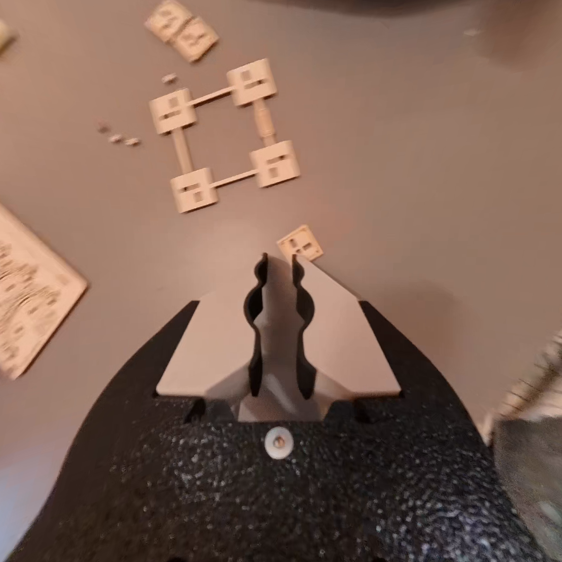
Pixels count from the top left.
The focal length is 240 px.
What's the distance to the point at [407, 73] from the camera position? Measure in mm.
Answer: 152 millimeters
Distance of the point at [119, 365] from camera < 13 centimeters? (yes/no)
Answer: no
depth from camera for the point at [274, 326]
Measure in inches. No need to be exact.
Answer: 6 inches
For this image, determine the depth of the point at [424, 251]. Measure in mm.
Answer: 149 millimeters
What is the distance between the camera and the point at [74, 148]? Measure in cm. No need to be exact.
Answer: 18 centimeters
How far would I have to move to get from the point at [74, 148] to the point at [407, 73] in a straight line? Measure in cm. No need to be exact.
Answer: 24 centimeters
